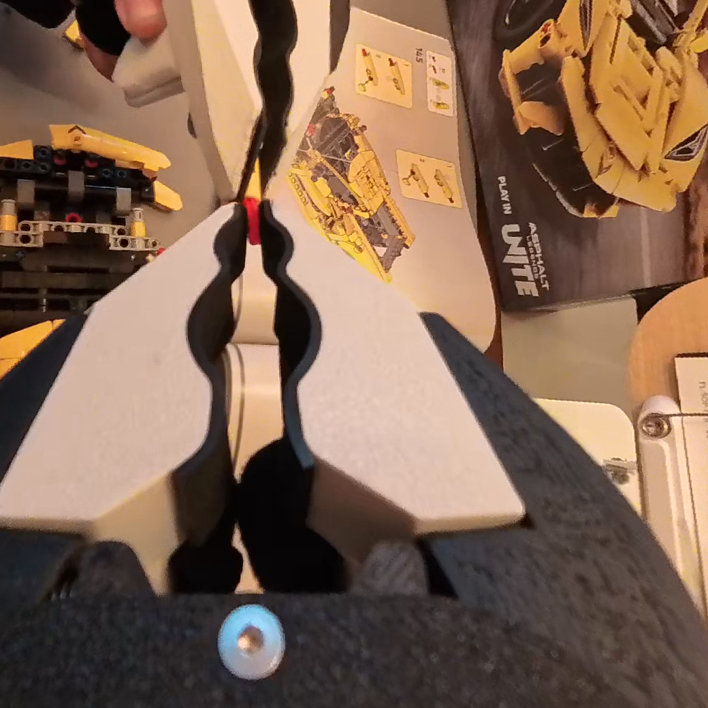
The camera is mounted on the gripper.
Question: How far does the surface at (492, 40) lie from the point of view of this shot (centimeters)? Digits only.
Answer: 41.2

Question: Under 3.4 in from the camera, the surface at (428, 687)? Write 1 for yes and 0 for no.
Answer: 1

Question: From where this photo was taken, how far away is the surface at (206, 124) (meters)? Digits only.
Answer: 0.138

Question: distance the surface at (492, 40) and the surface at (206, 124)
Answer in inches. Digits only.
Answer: 14.1

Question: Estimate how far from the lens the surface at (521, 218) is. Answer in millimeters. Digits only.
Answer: 417

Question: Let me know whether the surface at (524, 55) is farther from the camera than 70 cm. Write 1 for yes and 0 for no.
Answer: 0

